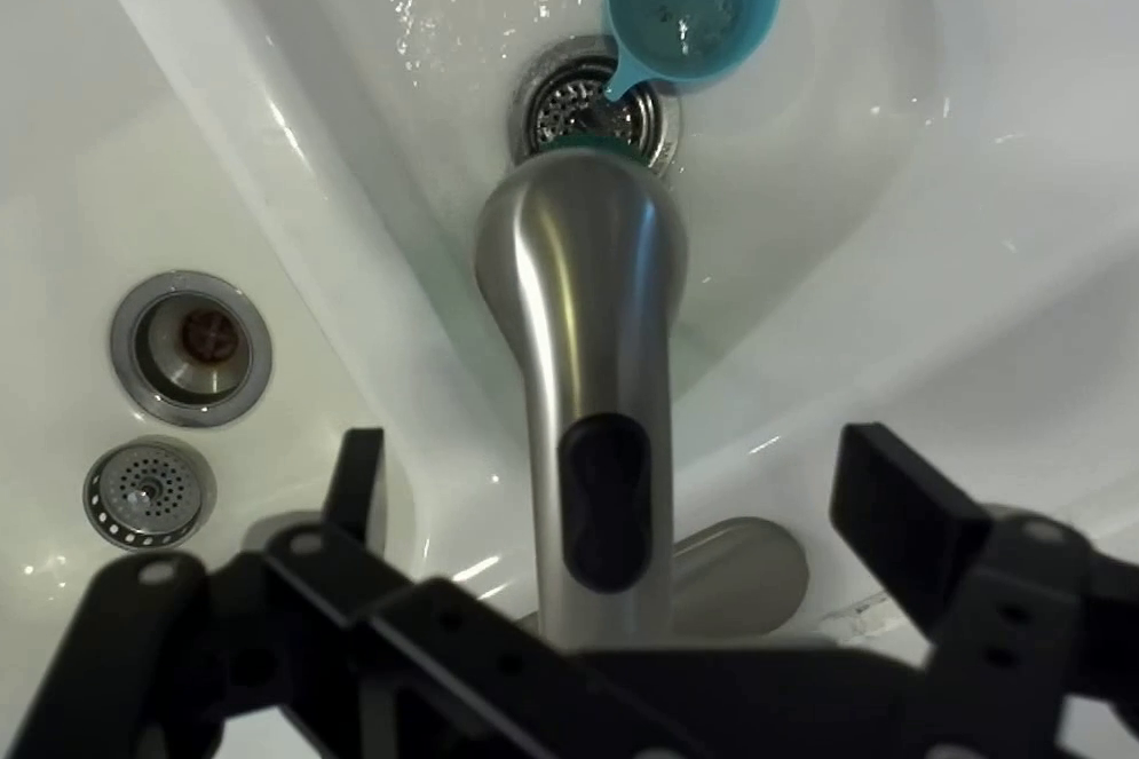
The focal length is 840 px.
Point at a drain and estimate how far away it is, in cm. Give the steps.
Location: (558, 110)
Opposite edges: (512, 96), (679, 108)
Apparent span = sqrt((679 - 512)**2 + (108 - 96)**2) = 167 px
Physical span ~ 10.9 cm
Distance from the camera = focal length * physical span / apparent span = 840 * 10.9 / 167 = 54.8 cm
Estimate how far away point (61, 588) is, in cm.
61.7
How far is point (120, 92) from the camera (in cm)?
54.0
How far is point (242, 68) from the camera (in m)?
0.38
